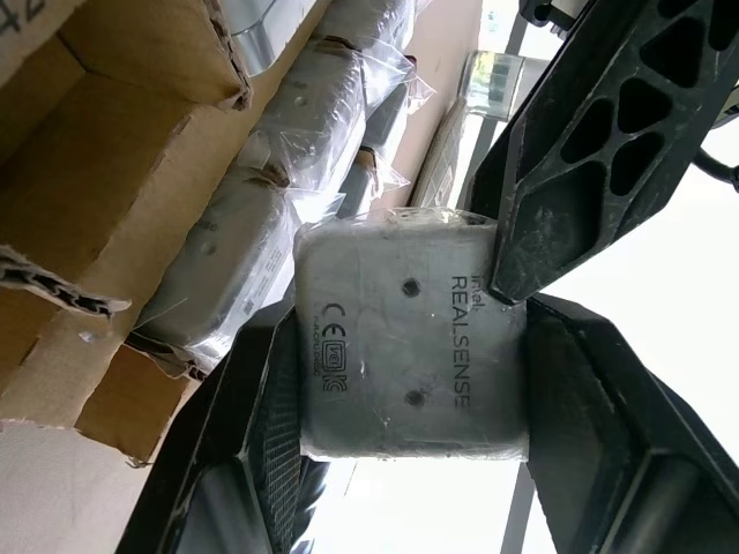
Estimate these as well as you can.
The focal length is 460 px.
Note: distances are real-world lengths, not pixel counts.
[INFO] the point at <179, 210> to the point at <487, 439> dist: 3.0 inches.
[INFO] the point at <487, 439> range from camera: 3.2 inches.
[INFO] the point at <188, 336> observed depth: 3.5 inches.
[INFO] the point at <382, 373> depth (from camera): 3.3 inches.
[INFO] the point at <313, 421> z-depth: 3.3 inches.
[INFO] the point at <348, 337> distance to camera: 3.3 inches.
